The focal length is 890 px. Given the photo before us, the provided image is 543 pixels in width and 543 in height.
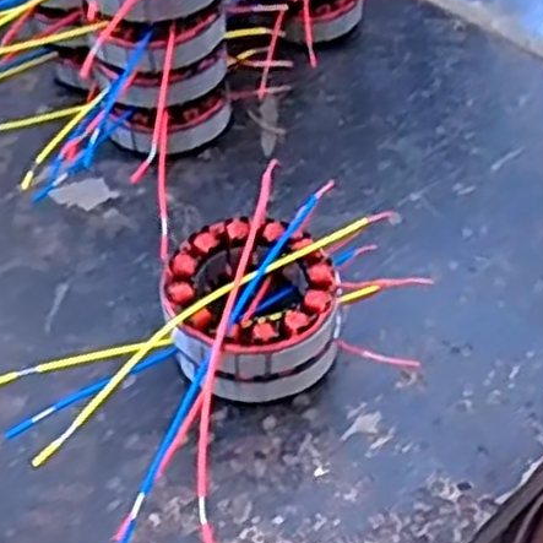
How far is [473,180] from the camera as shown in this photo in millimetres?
586

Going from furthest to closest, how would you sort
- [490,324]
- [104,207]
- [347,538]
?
[104,207], [490,324], [347,538]

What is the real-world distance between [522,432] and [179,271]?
19.2 cm

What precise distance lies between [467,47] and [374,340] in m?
0.299

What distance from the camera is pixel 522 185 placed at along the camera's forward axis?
0.582 meters

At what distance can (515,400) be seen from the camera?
460mm

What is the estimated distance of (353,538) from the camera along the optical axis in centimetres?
40.3

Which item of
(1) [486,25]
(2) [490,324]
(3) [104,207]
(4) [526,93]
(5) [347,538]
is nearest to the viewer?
(5) [347,538]

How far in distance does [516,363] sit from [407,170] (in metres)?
0.171

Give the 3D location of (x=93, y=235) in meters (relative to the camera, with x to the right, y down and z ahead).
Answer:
(-0.110, -0.022, 0.554)

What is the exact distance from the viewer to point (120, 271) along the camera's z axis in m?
0.534

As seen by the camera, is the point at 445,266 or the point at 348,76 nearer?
the point at 445,266

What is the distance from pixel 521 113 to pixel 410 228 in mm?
142

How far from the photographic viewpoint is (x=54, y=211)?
0.568 metres

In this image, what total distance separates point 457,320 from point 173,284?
0.549ft

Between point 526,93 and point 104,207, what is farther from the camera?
point 526,93

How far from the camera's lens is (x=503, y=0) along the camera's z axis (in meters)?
0.739

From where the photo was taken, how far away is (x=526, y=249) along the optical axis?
539 mm

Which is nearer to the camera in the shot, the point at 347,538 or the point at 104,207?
the point at 347,538

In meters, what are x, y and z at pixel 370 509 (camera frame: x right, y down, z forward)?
(0.047, 0.113, 0.414)

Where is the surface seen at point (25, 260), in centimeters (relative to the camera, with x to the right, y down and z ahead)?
(-14.9, -0.6, 53.9)

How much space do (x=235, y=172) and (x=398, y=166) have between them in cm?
10.9

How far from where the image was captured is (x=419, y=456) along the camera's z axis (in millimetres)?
435
